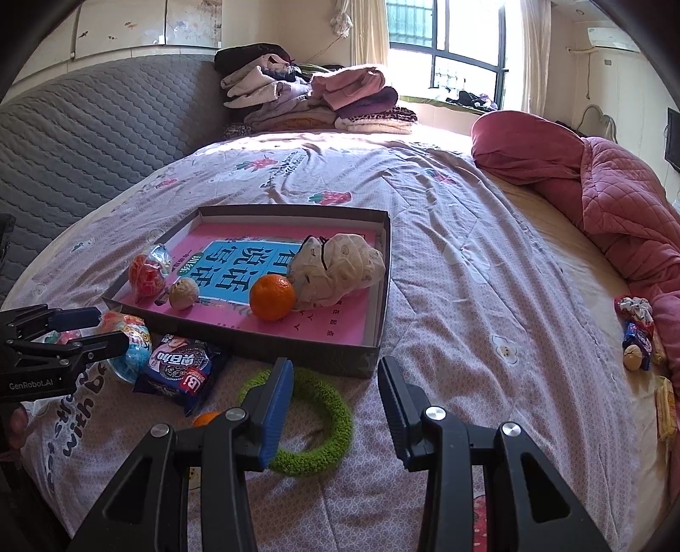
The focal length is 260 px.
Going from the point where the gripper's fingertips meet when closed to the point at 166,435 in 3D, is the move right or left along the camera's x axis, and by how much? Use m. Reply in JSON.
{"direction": "left", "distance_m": 0.055}

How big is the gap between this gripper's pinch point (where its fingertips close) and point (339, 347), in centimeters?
4.1

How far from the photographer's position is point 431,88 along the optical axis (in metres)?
2.069

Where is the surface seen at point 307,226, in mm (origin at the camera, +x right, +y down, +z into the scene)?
(-42, -99, 356)

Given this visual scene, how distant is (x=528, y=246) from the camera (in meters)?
0.309

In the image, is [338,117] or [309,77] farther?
[309,77]

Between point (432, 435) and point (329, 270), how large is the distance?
168 millimetres

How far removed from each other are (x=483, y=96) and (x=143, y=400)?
3669mm

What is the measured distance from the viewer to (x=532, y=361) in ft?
0.614

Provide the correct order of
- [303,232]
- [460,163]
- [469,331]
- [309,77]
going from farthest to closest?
[309,77], [460,163], [303,232], [469,331]

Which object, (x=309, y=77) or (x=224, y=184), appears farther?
(x=309, y=77)

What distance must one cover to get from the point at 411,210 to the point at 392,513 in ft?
1.328

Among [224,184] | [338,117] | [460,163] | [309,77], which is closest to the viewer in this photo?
[224,184]

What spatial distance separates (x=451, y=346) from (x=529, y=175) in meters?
0.659

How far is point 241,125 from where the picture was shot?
1.088 m

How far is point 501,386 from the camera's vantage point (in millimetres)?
172

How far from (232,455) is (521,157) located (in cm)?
84.2

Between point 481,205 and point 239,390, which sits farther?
point 481,205

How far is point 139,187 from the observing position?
593 mm

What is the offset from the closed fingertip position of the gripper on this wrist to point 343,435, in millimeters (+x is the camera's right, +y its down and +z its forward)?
(2, 44, 8)

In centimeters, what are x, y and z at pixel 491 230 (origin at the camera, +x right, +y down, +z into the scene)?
(25.1, -10.9, 36.2)

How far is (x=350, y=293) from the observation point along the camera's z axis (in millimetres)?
246

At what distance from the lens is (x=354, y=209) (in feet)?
1.109

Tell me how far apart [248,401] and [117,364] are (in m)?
0.148

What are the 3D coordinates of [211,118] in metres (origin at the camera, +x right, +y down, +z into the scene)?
(-0.643, -0.912, 0.986)

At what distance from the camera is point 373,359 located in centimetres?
17.4

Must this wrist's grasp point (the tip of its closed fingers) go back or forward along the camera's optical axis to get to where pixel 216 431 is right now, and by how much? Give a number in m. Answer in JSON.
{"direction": "back", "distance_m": 0.062}
